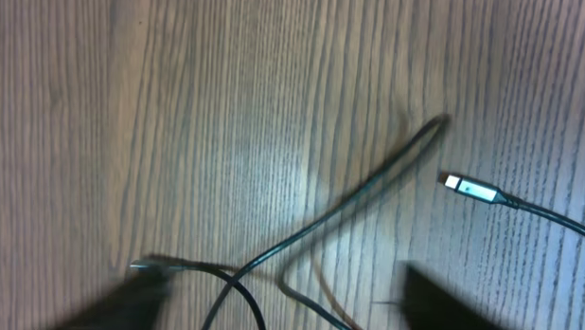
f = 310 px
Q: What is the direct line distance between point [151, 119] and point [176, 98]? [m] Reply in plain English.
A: approx 0.028 meters
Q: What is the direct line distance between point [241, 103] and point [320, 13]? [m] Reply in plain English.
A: approx 0.079 meters
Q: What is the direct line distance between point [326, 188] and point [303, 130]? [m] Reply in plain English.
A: approx 0.042 meters
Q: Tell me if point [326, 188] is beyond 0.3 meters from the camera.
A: No
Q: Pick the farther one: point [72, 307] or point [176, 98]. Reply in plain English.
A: It's point [72, 307].
